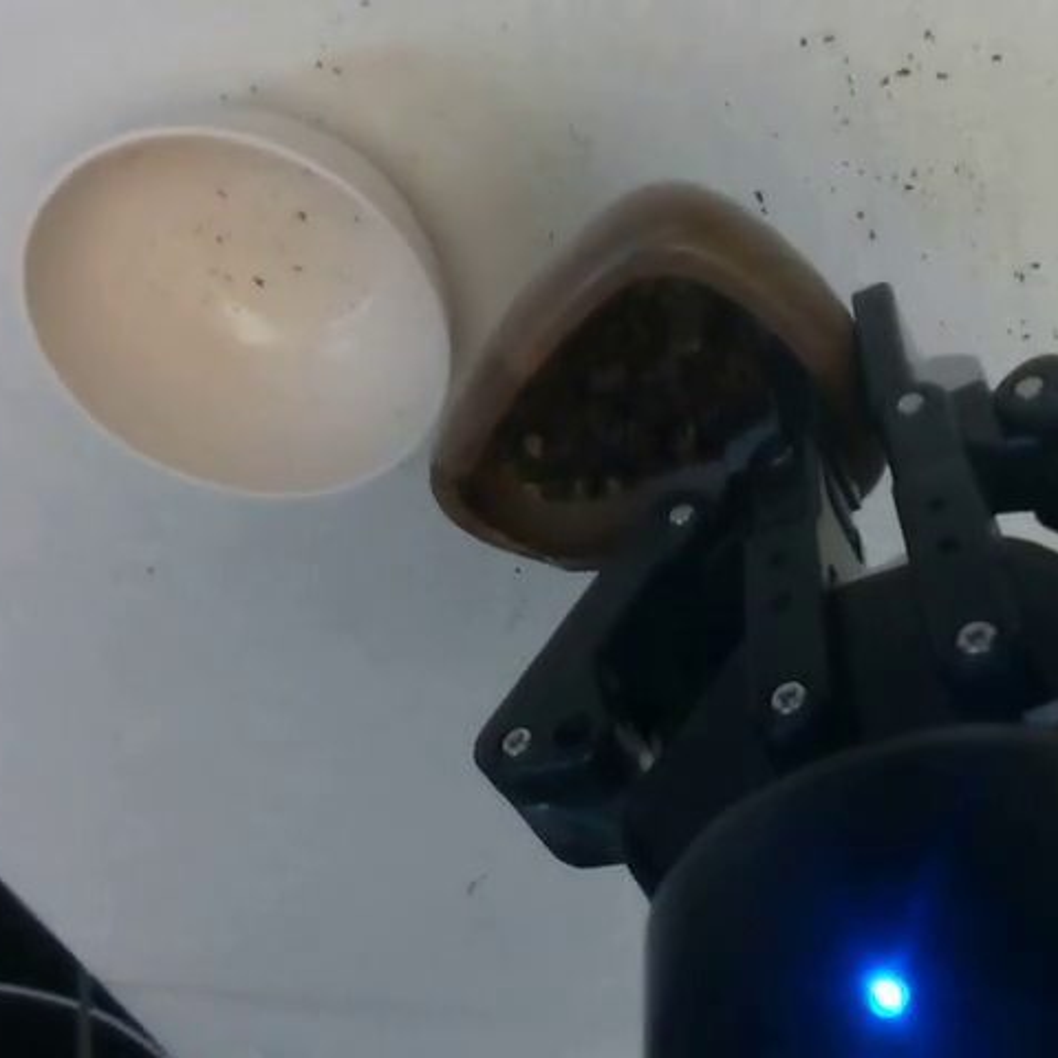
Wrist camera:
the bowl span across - 11.9 cm
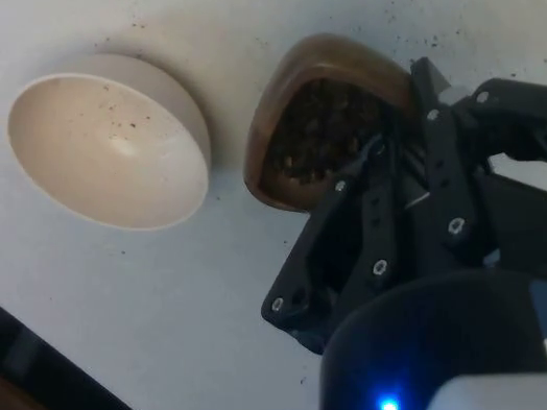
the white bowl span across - 11.6 cm
